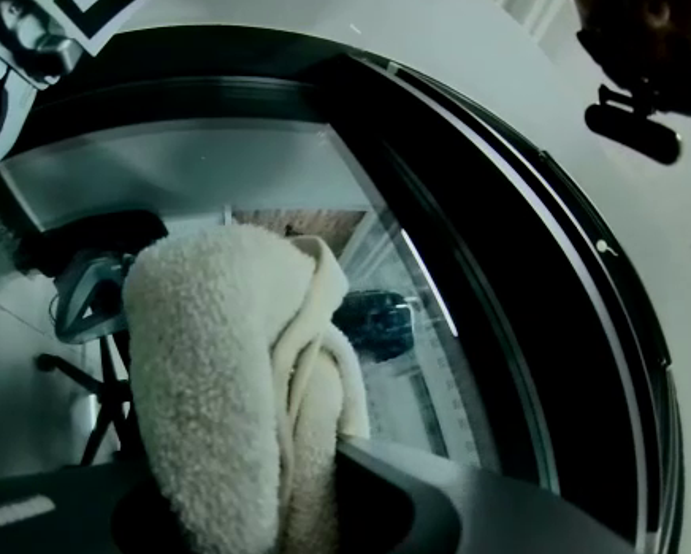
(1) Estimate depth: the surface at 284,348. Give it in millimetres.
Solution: 73 mm
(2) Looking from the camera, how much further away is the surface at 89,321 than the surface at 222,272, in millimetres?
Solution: 111 mm
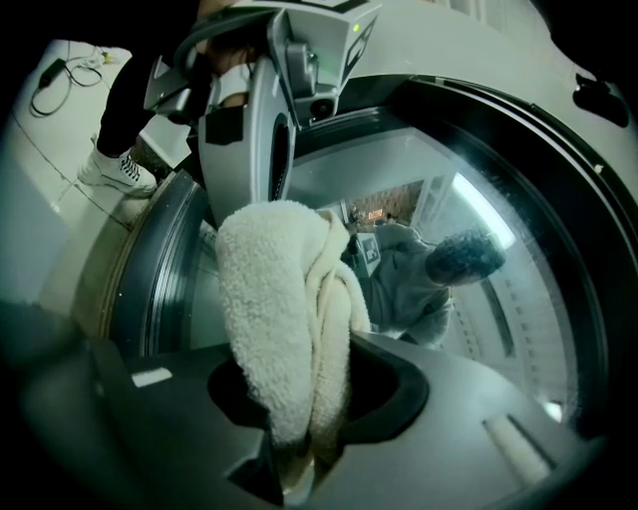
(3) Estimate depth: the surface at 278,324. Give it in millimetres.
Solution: 64 mm
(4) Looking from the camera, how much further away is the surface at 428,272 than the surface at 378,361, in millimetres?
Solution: 424 mm
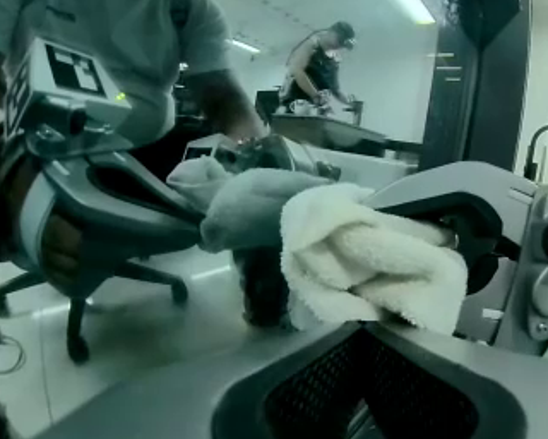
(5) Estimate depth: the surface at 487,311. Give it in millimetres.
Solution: 99 mm
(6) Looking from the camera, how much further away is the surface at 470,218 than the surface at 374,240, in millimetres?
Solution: 37 mm
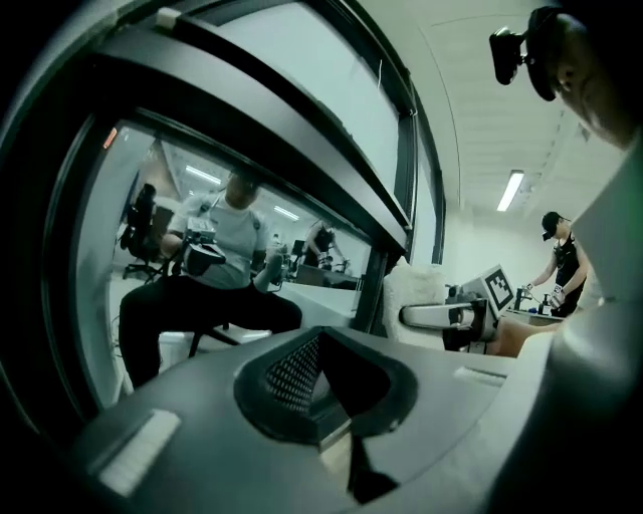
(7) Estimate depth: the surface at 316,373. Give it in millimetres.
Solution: 95 mm
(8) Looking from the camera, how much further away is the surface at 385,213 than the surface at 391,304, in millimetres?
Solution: 216 mm
